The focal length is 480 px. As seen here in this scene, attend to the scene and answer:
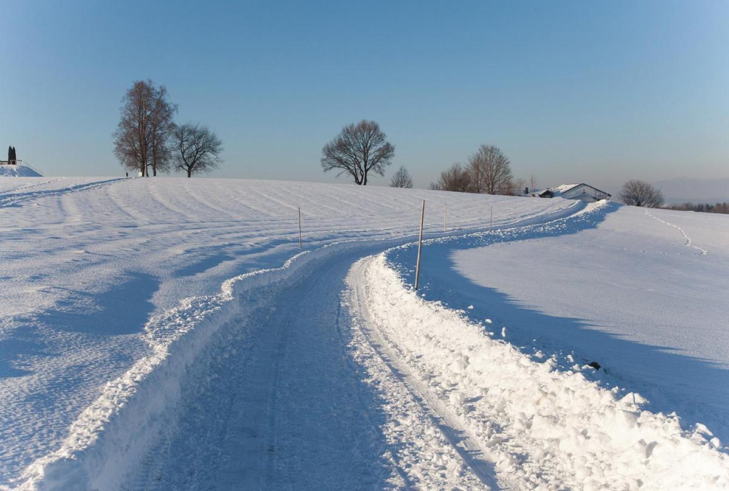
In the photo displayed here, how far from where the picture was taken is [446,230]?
1228 inches

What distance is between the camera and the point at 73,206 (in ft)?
98.5

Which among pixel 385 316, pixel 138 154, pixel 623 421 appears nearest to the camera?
pixel 623 421

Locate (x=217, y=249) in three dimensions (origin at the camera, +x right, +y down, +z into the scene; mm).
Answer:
(-5461, 158, 17688)

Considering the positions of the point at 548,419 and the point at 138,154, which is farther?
the point at 138,154

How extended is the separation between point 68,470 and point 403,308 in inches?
281

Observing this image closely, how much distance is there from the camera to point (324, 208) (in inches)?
1582

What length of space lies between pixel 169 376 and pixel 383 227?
2632 centimetres

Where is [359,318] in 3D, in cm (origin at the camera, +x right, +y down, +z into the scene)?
(-10, 148, 968)

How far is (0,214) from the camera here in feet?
77.4

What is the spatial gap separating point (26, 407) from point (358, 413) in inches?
132

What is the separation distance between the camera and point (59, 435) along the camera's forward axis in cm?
420

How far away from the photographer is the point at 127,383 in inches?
204

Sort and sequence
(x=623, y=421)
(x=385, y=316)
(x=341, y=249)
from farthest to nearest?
(x=341, y=249) → (x=385, y=316) → (x=623, y=421)

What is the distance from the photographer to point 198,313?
27.7 feet

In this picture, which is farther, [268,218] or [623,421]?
[268,218]

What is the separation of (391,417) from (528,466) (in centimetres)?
151

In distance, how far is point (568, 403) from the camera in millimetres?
5027

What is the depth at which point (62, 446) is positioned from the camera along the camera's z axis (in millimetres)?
3951

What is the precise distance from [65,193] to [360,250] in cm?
2800

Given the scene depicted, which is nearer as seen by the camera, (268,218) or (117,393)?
(117,393)

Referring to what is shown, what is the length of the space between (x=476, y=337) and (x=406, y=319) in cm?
236

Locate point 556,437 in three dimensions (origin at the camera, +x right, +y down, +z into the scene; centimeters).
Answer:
(191, 190, 473)
